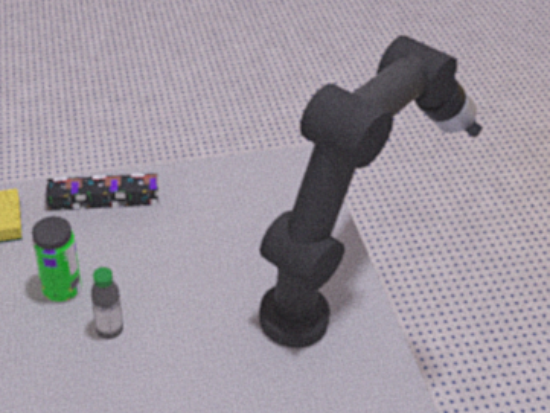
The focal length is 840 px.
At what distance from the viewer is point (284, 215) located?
1212 mm

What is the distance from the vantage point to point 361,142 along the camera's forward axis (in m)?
1.078

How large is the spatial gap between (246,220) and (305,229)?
330 millimetres

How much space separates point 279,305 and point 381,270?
1153 millimetres

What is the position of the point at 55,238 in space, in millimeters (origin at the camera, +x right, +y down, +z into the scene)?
(-330, 49, 1240)

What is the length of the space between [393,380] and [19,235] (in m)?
0.658

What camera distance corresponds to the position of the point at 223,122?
2.818 m

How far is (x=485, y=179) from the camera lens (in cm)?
268.9

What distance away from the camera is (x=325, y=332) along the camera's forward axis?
1316 mm

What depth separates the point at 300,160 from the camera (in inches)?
63.23

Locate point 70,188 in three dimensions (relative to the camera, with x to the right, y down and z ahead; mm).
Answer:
(-362, -32, 1464)

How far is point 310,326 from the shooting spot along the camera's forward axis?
1.290m

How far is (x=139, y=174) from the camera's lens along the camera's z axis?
1499mm

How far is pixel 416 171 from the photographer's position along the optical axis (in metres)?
2.697

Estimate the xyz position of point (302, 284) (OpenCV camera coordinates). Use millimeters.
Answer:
(37, 109, 1196)
